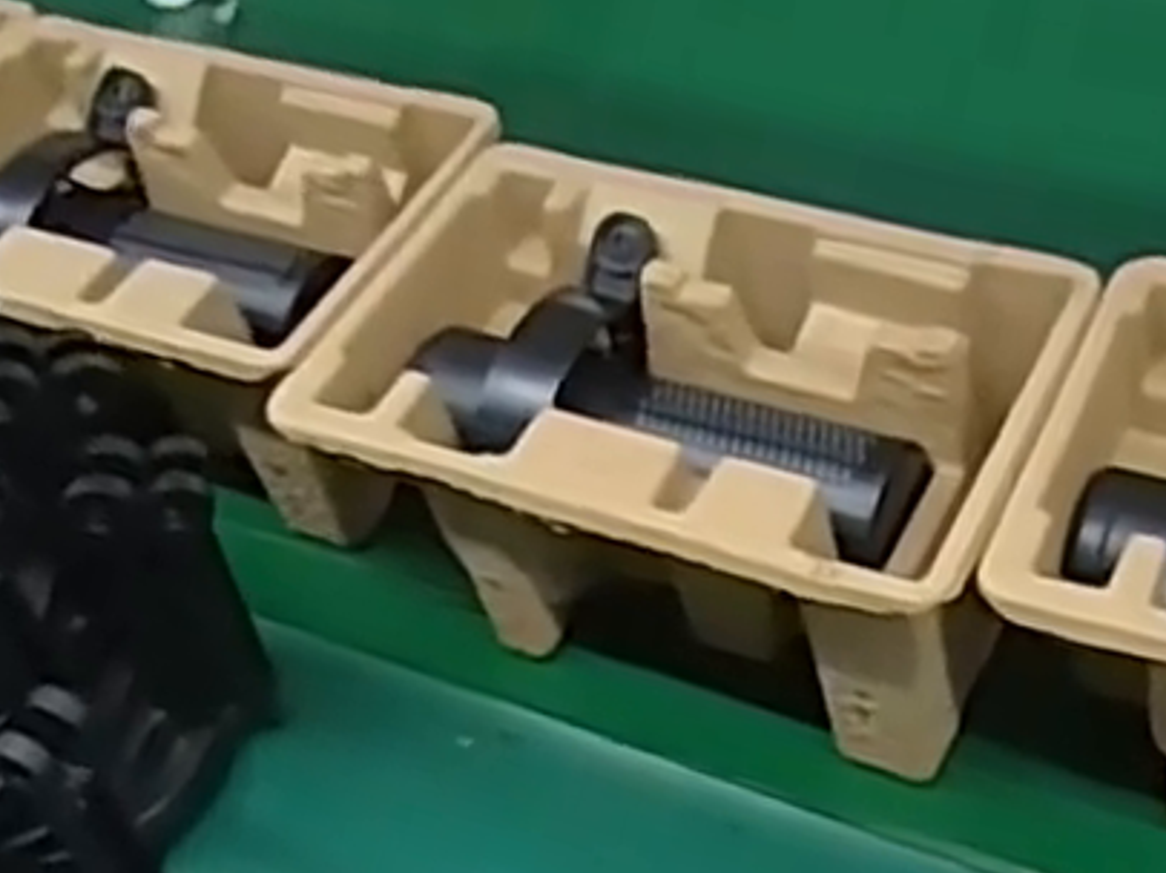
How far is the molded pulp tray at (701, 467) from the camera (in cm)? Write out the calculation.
Endpoints: (269, 408), (999, 621)
Real size ≈ 25.2 cm
Size in the image = √((999 − 269)² + (621 − 408)²) = 760 px
Focal length ≈ 1900 px
Depth = focal length × real size ÷ size in the image = 1900 × 25.2 ÷ 760 = 63.0 cm
